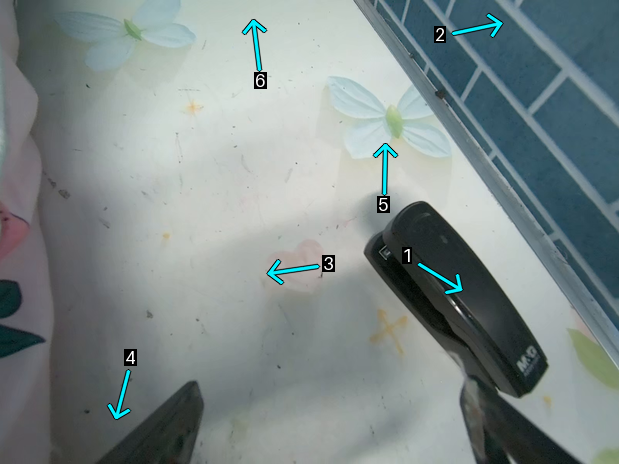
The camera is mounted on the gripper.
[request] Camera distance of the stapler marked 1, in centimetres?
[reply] 12.5
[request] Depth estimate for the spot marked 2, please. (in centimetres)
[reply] 21.9
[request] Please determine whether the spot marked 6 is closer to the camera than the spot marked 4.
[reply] no
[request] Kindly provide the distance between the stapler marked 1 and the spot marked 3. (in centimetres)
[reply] 11.0
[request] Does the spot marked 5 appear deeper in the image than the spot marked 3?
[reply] yes
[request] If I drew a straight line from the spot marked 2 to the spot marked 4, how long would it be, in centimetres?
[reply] 37.7
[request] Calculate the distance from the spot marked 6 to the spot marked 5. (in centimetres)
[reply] 18.6
